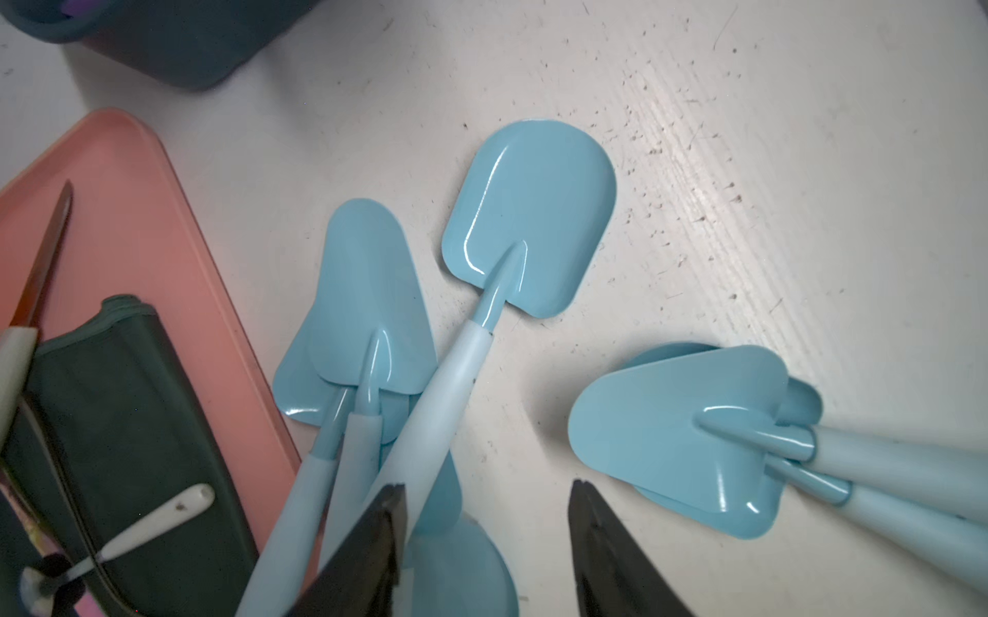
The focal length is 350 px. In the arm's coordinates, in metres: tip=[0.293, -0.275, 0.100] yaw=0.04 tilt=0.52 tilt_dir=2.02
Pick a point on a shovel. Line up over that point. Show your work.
Shovel: at (530, 217)
Spot straight below the gripper: (525, 405)
Gap right in the picture ≈ 0.003 m
Gap up in the picture ≈ 0.090 m
Picture right, in the arm's axes = (cos(yaw), sin(yaw)) = (cos(0.04), sin(0.04)) = (0.999, 0.040)
Picture up, in the arm's axes = (-sin(yaw), cos(yaw)) = (-0.040, 0.999)
Move = gap right × picture right + gap up × picture up = 0.003 × (0.999, 0.040) + 0.090 × (-0.040, 0.999) = (-0.001, 0.090) m
Target = tip + move = (0.293, -0.275) + (-0.001, 0.090) = (0.292, -0.185) m
Length of the move = √((-0.001)² + 0.090²) = 0.090 m
Lined up before moving (within 0.02 m)? 0.090 ≥ 0.02, so no
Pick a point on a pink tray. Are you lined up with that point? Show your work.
Pink tray: at (135, 249)
Spot straight below the gripper: (525, 405)
Gap right in the picture ≈ -0.245 m
Gap up in the picture ≈ 0.082 m
Picture right, in the arm's axes = (cos(yaw), sin(yaw)) = (cos(0.04), sin(0.04)) = (0.999, 0.040)
Picture up, in the arm's axes = (-sin(yaw), cos(yaw)) = (-0.040, 0.999)
Move = gap right × picture right + gap up × picture up = -0.245 × (0.999, 0.040) + 0.082 × (-0.040, 0.999) = (-0.248, 0.072) m
Target = tip + move = (0.293, -0.275) + (-0.248, 0.072) = (0.045, -0.203) m
Length of the move = √((-0.248)² + 0.072²) = 0.258 m
Lined up (within 0.02 m)? 0.258 ≥ 0.02, so no
